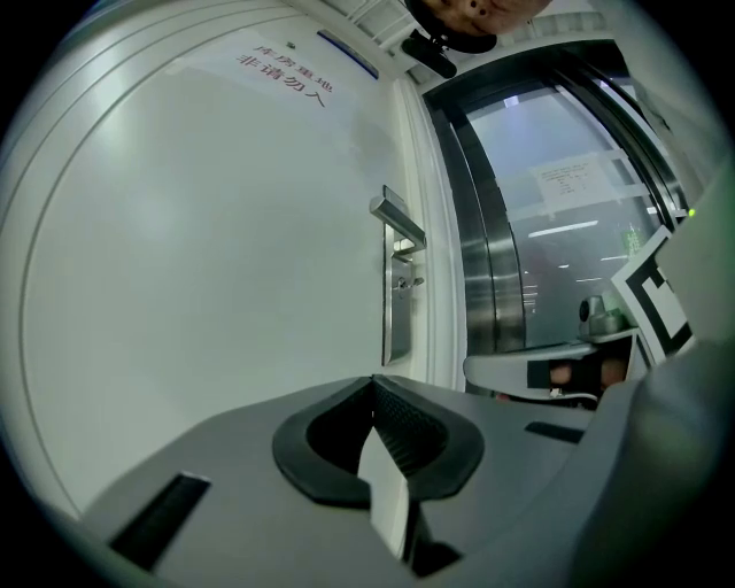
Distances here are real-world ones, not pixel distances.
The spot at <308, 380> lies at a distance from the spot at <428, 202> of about 43.0 centimeters.
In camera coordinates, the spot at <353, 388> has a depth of 9.0 centimeters.
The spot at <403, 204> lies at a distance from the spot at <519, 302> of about 53.6 centimeters.
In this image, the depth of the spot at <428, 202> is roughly 37.6 centimeters.
